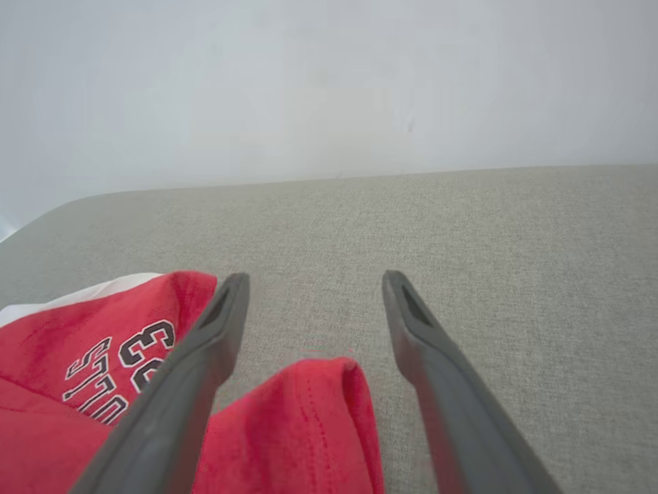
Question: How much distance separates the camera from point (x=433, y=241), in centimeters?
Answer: 24.6 cm

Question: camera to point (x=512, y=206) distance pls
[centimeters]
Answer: 26.5 cm

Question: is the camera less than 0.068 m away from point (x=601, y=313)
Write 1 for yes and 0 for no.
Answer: 0

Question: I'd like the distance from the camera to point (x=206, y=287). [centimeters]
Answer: 22.2 cm

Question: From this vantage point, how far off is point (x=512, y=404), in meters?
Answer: 0.145 m

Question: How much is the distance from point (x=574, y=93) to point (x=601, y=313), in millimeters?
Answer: 347 mm

